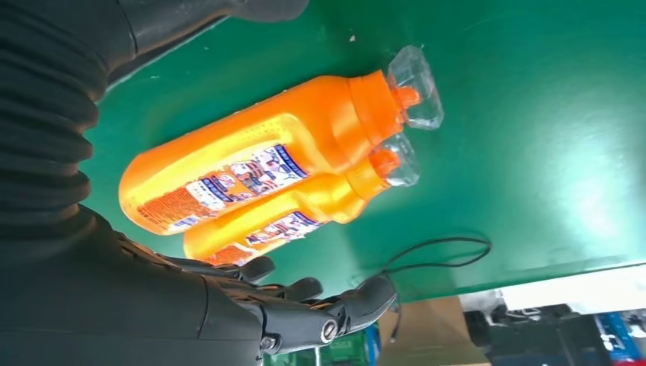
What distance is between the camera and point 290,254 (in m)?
0.517

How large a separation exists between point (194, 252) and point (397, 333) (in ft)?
1.459

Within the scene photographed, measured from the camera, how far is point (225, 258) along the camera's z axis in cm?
38.4

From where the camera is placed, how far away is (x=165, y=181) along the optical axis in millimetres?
282

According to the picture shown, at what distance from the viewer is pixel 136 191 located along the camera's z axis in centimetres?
29.3

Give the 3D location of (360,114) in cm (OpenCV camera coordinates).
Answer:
(2.8, -5.1, 23.3)

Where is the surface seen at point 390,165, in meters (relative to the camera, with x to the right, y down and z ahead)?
(0.059, -0.019, 0.282)

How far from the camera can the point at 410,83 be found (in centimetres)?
22.1

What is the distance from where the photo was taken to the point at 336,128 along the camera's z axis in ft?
0.773

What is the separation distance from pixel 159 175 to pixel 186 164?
1.20 inches

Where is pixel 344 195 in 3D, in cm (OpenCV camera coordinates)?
(2.1, 0.8, 30.3)

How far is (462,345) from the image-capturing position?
1.955 feet

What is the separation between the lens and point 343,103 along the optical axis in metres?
0.233

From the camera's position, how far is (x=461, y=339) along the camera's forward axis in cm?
61.3
